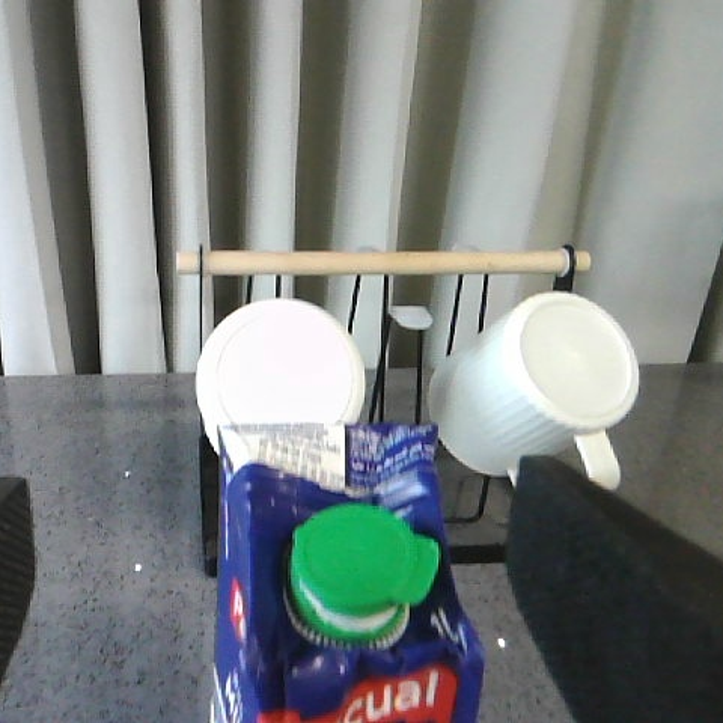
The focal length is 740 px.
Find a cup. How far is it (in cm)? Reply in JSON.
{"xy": [547, 380], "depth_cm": 37.3}
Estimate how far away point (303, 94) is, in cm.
57.1
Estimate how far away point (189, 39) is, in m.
0.527
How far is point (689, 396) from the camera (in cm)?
65.0
